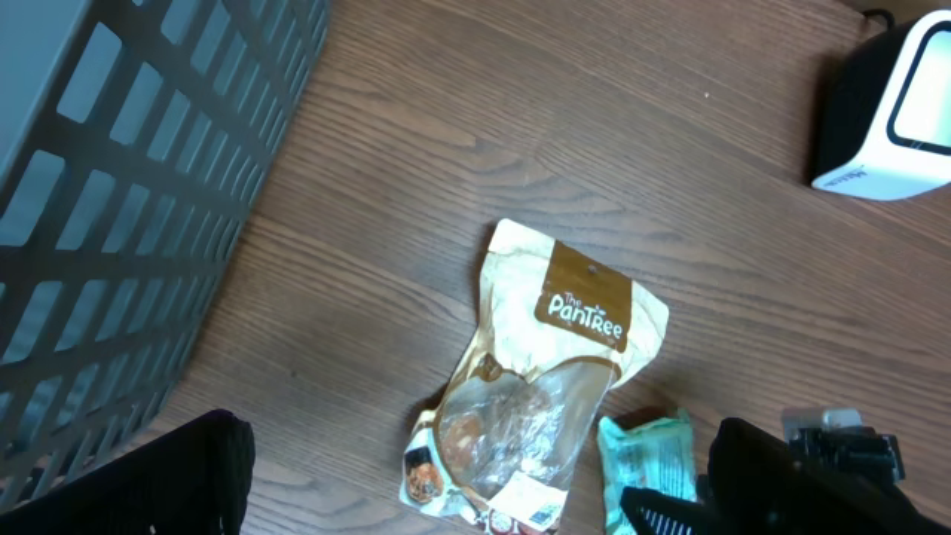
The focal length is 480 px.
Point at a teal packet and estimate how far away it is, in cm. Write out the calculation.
Pixel: (648, 451)
Opposite edges: (605, 477), (693, 468)
Size in the image = √((693 - 605)² + (477 - 468)²) = 88 px
True size ≈ 6.3 cm
Distance = focal length · true size / size in the image = 480 · 6.3 / 88 = 34.4 cm
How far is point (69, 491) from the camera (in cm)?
6.2
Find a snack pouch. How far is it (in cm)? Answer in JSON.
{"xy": [572, 321], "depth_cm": 33.1}
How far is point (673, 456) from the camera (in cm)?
35.2
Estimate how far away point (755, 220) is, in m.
0.407
